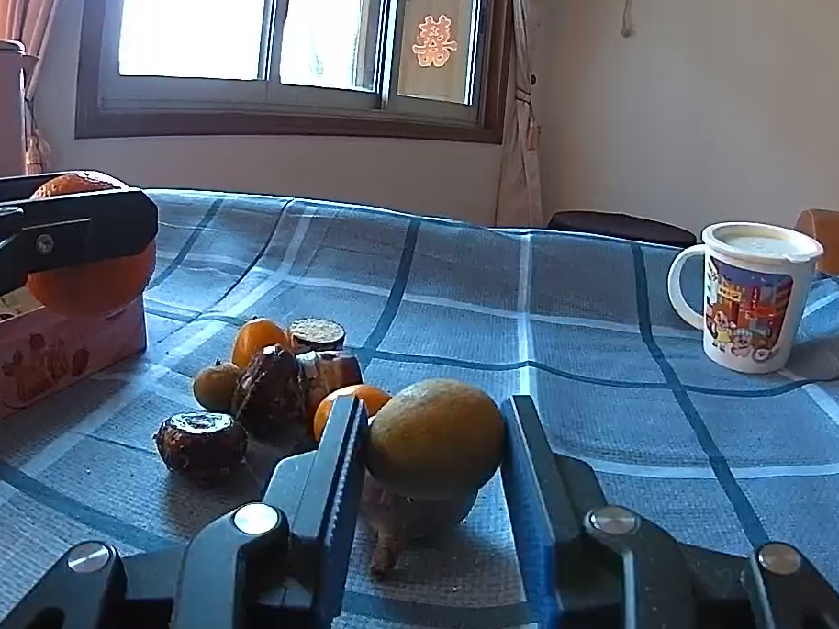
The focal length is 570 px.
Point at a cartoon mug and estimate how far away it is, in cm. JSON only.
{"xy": [755, 268], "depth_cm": 34.2}
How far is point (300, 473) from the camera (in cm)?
8.8
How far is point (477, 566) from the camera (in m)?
0.18
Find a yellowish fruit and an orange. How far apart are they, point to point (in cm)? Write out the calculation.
Yellowish fruit: at (433, 443), depth: about 10.1 cm
Orange: at (92, 289), depth: about 14.4 cm
Difference across the image: about 10.2 cm
Depth difference = 14.4 - 10.1 = 4.3 cm
Straight-line distance = sqrt(difference across the image^2 + depth difference^2) = sqrt(10.2^2 + 4.3^2) = 11.1 cm
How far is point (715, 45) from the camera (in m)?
2.09
